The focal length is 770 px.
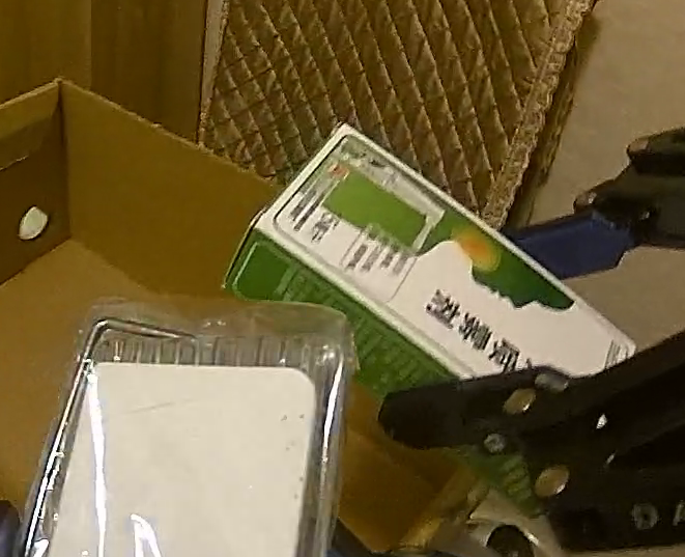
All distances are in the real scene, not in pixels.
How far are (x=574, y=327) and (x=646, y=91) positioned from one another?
0.588 metres

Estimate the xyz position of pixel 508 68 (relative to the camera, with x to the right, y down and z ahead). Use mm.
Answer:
(166, -200, 720)

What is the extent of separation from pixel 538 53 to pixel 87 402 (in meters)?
0.648

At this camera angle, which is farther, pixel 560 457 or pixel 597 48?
pixel 597 48

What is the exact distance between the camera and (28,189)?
46.9 cm

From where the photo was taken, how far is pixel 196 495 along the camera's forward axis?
0.435 feet

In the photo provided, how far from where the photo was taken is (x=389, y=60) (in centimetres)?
80.1

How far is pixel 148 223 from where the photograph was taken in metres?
0.472

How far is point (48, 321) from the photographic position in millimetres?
473

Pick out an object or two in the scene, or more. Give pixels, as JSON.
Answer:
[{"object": "clear plastic case", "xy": [186, 491]}]

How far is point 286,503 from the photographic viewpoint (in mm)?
132

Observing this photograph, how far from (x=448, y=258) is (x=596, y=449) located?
0.082m

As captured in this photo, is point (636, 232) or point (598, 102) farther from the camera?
point (598, 102)

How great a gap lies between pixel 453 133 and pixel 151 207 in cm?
41.0

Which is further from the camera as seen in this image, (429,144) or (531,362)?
(429,144)

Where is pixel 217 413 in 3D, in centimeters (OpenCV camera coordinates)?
(-2.2, 2.4, 13.8)

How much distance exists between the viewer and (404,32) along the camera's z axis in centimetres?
77.9

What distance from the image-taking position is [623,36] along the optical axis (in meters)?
0.710
